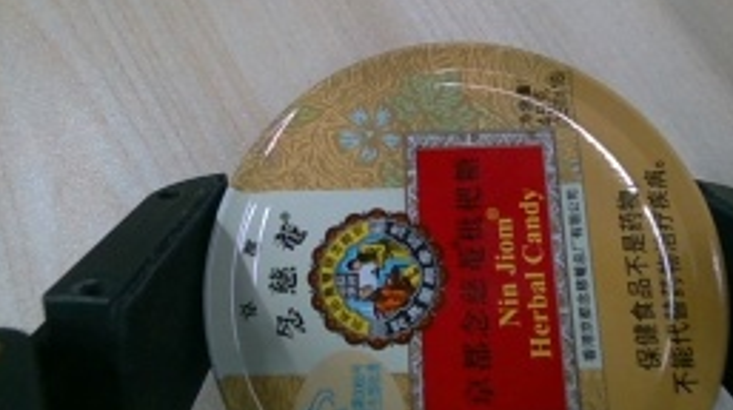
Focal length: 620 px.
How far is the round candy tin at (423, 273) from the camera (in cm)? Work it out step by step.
True size ≈ 5.9 cm
Edges: (209, 273), (720, 273)
Apparent size = 720 - 209 = 511 px
Distance = focal length · true size / apparent size = 620 · 5.9 / 511 = 7.2 cm
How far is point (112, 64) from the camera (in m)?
0.120
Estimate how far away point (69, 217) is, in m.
0.111
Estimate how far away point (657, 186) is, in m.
0.075
